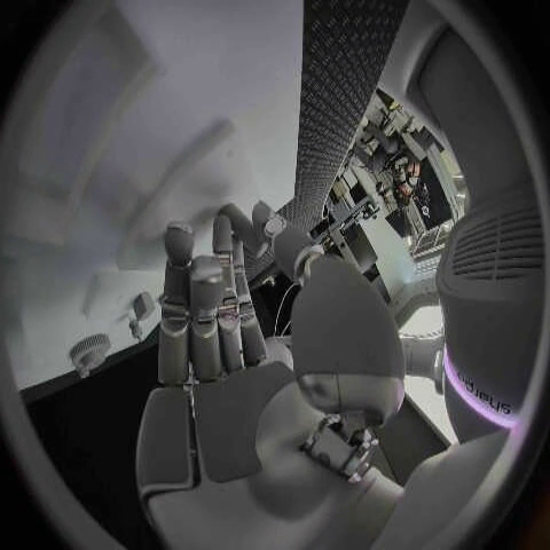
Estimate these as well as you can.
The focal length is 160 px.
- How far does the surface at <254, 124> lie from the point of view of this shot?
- 8.0 cm.
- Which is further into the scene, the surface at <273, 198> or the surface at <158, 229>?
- The surface at <273, 198>.
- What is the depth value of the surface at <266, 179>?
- 14.2 cm.
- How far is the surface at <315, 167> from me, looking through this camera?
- 19.4 cm.
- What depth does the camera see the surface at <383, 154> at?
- 177.4 cm.
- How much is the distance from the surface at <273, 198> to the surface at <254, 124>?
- 10.8 cm.
